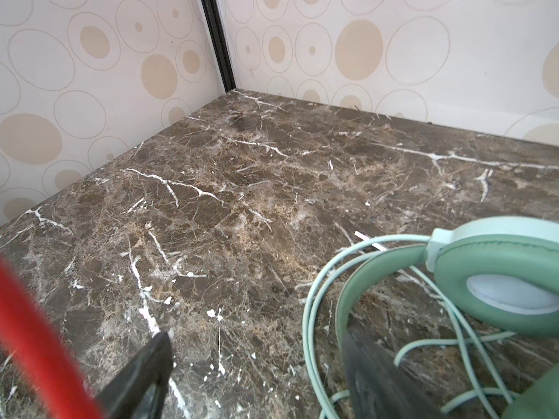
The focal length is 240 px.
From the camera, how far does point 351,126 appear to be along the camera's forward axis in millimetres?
495

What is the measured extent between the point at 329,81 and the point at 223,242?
46.4cm

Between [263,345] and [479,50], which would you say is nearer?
[263,345]

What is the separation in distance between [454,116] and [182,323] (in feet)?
1.852

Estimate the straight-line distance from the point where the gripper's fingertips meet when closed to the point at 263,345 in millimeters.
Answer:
167

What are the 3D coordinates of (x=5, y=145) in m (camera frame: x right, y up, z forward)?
(-0.579, 0.127, 0.442)

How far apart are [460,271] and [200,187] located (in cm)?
38.2

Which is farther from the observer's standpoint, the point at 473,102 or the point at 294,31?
the point at 294,31

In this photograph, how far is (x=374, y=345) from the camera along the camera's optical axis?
0.085 m

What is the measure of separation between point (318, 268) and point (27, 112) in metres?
0.660

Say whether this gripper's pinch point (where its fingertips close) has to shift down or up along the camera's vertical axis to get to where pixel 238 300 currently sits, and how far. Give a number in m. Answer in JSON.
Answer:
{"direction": "down", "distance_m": 0.051}

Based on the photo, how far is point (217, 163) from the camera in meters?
0.472

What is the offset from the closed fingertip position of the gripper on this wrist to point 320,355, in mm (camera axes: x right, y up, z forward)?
(48, -81, 136)

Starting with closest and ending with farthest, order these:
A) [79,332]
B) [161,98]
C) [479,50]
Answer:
[79,332]
[479,50]
[161,98]

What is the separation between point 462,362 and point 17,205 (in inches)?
32.22

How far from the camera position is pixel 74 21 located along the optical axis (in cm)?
46.1

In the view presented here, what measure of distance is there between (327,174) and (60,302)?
0.435m

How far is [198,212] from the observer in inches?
15.11

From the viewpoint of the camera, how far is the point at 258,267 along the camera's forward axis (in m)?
0.301

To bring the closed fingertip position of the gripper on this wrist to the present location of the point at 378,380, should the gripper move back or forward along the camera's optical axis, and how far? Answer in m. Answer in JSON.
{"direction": "back", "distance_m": 0.023}

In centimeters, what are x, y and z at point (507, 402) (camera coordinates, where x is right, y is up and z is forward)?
(17.1, -13.7, 19.5)

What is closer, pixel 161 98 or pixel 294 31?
pixel 294 31

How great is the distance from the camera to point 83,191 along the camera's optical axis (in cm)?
47.8

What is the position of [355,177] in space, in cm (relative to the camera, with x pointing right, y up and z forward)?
(12.0, 4.8, 39.1)

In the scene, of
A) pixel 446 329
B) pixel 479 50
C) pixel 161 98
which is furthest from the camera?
pixel 161 98

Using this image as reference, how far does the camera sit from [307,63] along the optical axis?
1.941 ft

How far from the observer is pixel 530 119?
16.23 inches
